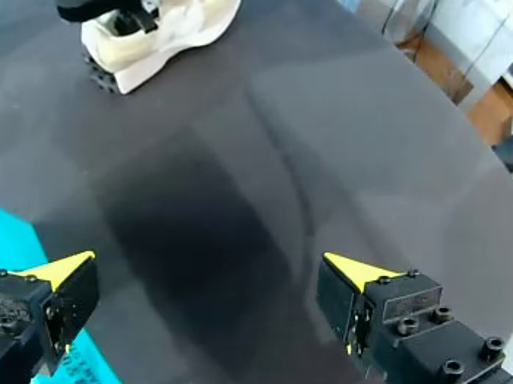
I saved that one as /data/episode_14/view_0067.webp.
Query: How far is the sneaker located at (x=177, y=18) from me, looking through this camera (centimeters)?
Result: 35.6
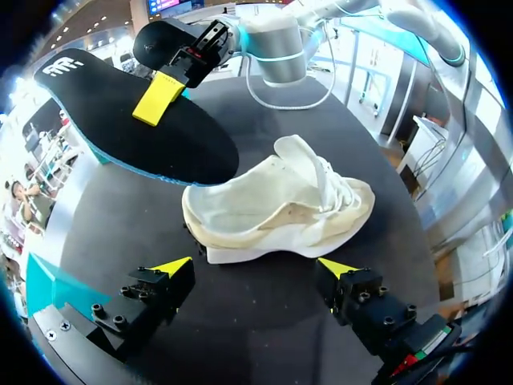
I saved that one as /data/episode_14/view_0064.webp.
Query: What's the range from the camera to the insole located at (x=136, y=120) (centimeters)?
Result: 8.7
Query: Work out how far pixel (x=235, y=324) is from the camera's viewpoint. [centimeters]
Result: 18.4
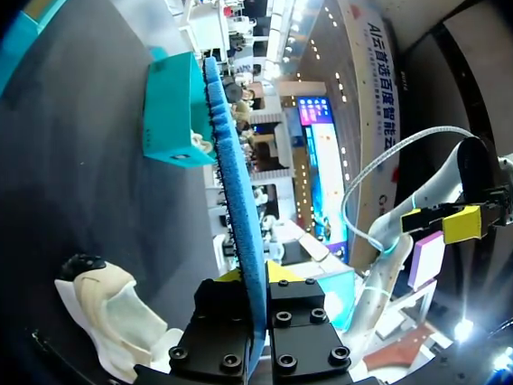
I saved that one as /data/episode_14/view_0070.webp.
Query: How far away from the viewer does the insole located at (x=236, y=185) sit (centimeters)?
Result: 6.5
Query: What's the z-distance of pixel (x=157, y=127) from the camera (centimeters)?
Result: 42.1
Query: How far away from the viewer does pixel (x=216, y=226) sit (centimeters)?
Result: 383.8
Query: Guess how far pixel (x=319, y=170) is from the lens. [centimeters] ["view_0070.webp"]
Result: 692.3
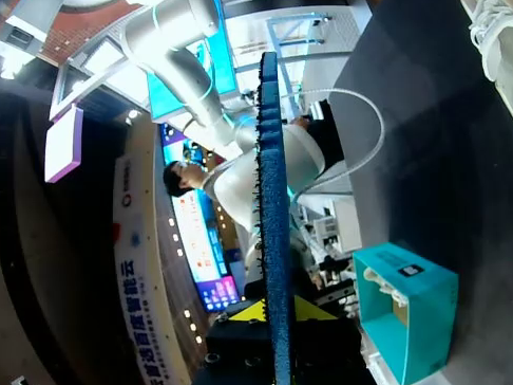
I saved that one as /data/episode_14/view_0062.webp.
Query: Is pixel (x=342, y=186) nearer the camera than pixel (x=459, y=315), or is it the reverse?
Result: pixel (x=459, y=315)
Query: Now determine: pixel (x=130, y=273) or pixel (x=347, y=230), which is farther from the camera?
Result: pixel (x=130, y=273)
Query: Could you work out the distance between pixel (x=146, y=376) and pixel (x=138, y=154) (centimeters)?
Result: 638.0
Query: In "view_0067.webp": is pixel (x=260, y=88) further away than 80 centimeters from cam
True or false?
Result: False
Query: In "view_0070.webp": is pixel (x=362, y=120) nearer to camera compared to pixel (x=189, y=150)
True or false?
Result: False
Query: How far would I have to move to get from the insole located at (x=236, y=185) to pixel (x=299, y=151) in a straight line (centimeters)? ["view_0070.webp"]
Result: 724.0
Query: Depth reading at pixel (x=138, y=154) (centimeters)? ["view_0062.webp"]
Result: 530.5
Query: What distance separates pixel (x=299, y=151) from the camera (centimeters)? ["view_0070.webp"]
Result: 695.3
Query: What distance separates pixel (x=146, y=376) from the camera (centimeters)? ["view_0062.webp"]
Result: 434.4
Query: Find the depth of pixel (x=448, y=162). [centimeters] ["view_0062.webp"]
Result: 30.7
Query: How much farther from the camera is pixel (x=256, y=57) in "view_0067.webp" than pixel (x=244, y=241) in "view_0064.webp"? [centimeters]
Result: 25.7
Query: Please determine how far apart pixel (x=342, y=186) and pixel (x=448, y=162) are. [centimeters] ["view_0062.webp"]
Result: 310.0
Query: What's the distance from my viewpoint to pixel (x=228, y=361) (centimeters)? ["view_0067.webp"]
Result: 30.2
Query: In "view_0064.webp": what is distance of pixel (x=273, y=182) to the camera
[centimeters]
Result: 21.7
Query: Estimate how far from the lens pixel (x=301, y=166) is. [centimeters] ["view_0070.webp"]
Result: 701.3
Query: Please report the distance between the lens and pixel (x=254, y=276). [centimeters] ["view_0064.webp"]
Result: 22.5
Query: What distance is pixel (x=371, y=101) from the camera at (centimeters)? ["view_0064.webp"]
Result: 219.3
